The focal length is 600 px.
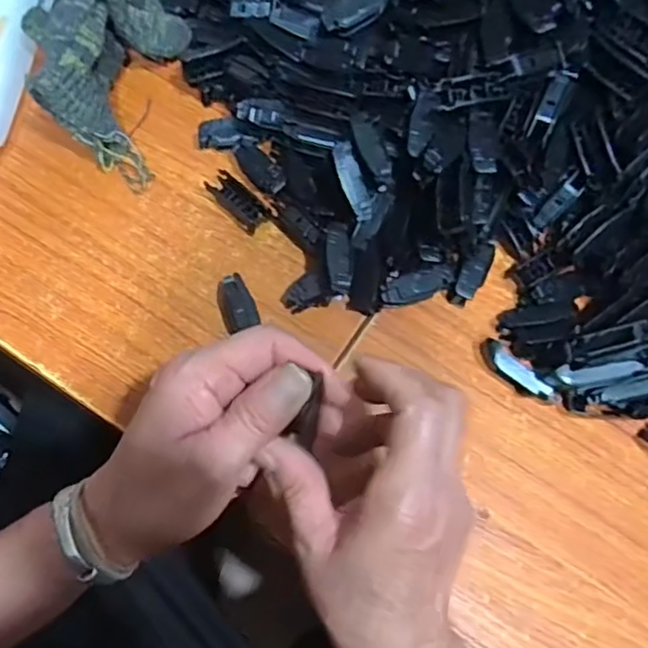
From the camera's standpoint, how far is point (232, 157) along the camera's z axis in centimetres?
43.4

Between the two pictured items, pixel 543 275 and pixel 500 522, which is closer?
pixel 500 522

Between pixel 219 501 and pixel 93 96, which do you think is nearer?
pixel 219 501

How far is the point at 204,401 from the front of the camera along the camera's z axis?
250 millimetres

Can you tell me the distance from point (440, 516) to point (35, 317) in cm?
27.6

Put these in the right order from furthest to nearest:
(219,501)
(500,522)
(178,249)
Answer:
(178,249) > (500,522) > (219,501)

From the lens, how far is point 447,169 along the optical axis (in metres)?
0.37

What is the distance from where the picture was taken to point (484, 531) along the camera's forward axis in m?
0.36

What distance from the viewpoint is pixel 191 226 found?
0.41 meters

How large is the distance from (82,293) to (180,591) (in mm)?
245

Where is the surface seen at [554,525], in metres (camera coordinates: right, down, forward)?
(0.136, 0.122, 0.366)

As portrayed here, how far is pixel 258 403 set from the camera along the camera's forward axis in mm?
251

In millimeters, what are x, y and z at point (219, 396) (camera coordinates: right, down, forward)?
(-46, 32, 256)

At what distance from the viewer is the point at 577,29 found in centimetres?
39.8

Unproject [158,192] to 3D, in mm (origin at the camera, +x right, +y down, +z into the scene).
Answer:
(-116, -90, 414)

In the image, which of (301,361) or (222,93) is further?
(222,93)

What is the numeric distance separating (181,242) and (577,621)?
33.5cm

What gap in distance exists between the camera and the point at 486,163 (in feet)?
1.22

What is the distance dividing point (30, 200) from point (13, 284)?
2.60 inches

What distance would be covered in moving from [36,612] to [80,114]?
300mm

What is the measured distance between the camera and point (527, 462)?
1.247 feet

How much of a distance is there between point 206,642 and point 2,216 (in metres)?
0.34

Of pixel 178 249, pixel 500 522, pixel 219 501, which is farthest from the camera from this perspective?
pixel 178 249
